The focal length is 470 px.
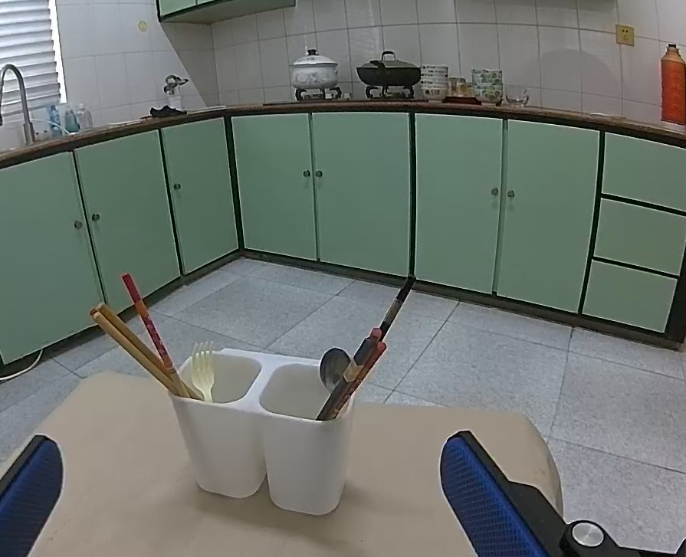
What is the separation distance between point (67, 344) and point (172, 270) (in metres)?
0.578

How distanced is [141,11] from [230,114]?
0.858 m

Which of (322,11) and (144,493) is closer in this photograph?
(144,493)

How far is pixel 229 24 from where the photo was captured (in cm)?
252.6

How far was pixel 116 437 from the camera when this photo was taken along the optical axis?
45.8 cm

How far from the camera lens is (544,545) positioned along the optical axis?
74 mm

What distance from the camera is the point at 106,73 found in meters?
2.007

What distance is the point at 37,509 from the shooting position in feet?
0.264

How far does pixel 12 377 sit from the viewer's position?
1.361 m

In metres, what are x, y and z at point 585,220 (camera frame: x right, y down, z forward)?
(0.883, -0.212, 1.529)

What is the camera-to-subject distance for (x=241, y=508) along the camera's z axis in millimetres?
381

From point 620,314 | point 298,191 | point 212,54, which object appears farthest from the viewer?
point 212,54

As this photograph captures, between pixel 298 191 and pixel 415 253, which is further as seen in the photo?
pixel 298 191

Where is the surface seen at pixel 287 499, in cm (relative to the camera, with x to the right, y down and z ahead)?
(-4.3, 19.2, 37.6)

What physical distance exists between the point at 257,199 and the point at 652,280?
178.1 cm

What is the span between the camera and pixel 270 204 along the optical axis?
87.41 inches

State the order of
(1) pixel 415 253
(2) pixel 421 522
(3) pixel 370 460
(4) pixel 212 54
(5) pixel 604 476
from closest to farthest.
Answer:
(2) pixel 421 522, (3) pixel 370 460, (5) pixel 604 476, (1) pixel 415 253, (4) pixel 212 54

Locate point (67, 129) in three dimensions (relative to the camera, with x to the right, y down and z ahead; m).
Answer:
(-1.252, -0.724, 1.856)

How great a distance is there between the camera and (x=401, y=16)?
207.2 centimetres

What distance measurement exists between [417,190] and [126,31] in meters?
1.708

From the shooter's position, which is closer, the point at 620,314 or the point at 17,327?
the point at 17,327

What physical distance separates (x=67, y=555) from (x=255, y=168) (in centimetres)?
202.9

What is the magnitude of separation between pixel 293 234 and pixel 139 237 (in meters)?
0.731
